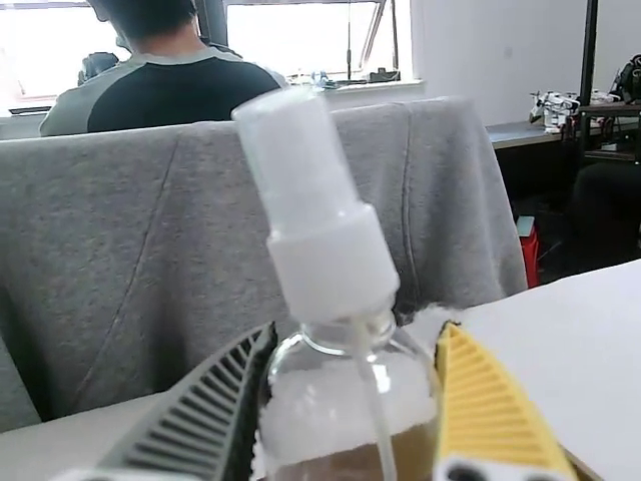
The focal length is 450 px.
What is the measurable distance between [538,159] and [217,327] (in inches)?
60.38

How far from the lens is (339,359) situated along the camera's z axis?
0.097 metres

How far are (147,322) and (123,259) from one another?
0.054 meters

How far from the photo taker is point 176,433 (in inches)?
3.26

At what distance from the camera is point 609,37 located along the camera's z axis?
232.1 cm

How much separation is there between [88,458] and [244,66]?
0.569 meters

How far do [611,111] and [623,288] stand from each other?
1087 millimetres

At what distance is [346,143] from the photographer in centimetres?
36.7

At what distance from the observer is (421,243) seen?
1.476 ft

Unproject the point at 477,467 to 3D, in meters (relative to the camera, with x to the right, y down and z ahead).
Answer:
(0.025, 0.036, 0.072)

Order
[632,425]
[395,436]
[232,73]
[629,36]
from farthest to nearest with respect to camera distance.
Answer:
[629,36] → [232,73] → [632,425] → [395,436]

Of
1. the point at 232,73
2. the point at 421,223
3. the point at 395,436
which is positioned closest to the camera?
the point at 395,436

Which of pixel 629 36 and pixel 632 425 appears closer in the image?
pixel 632 425

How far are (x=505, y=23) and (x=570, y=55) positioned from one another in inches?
16.83

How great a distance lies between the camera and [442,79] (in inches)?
101.82

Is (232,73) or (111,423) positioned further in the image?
(232,73)

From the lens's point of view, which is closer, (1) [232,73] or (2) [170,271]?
(2) [170,271]

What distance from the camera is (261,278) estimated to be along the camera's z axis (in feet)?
1.175

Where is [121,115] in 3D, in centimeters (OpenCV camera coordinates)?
(-27.2, -17.1, 61.5)

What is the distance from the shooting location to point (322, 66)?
2.712 meters

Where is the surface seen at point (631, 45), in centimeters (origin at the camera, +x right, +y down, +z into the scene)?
(154.6, -98.4, 225.1)

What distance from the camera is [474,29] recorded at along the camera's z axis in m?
2.523

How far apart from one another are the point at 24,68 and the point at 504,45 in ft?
8.148
